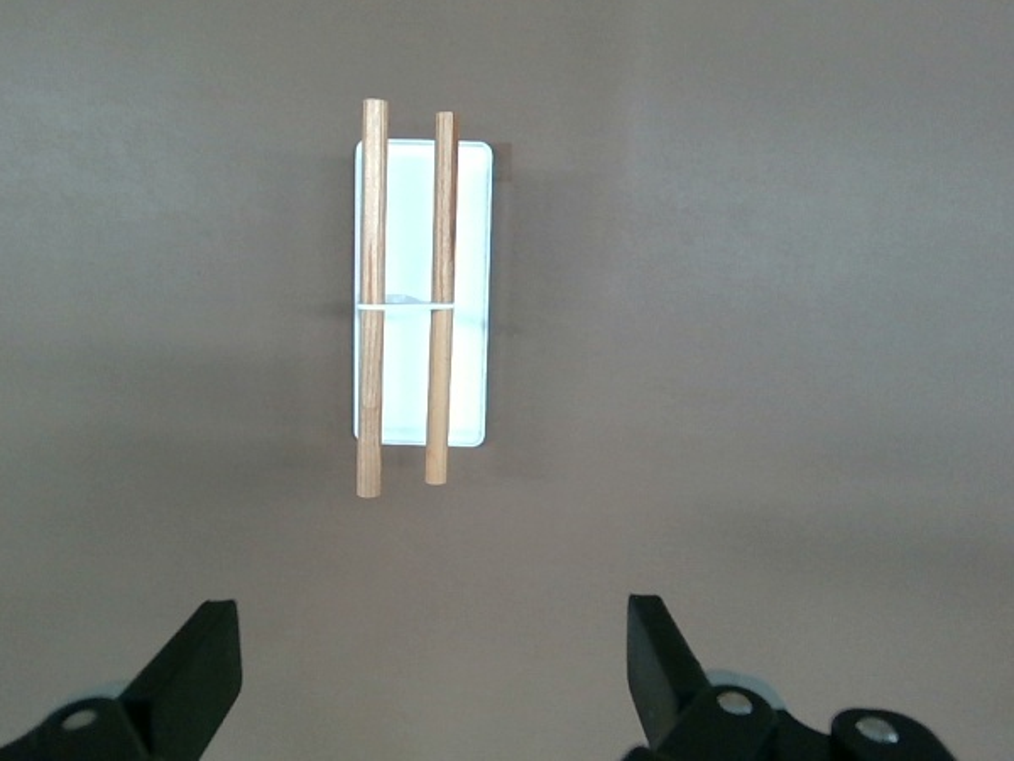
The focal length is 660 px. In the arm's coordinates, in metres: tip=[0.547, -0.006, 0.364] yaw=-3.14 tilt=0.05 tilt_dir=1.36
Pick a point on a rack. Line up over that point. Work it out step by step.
Rack: pixel (441, 355)
Spot straight below the gripper: (470, 378)
Error right in the image ~ -0.016 m
Error up in the image ~ 0.030 m
Image right, in the arm's axes = (cos(yaw), sin(yaw)) = (cos(-3.14), sin(-3.14)) = (-1.000, -0.002)
Image up, in the arm's axes = (-sin(yaw), cos(yaw)) = (0.002, -1.000)
Move = error right * image right + error up * image up = -0.016 * (-1.000, -0.002) + 0.030 * (0.002, -1.000) = (0.016, -0.030) m
Target = tip + move = (0.547, -0.006) + (0.016, -0.030) = (0.563, -0.036) m
Distance to move = sqrt(0.016**2 + (-0.030)**2) = 0.034 m
Lined up already (within 0.02 m)? 0.034 >= 0.02, so no
